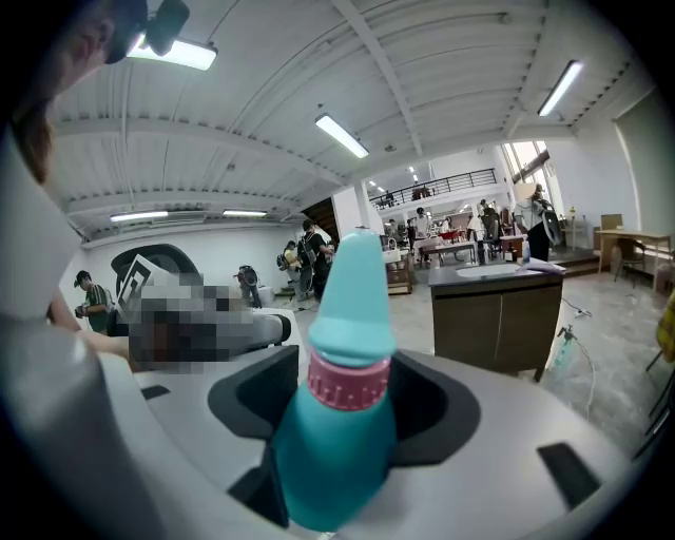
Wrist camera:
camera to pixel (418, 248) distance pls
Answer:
~348 centimeters
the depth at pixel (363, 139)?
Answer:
~228 centimeters
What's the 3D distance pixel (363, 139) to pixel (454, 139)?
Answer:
~186 centimeters
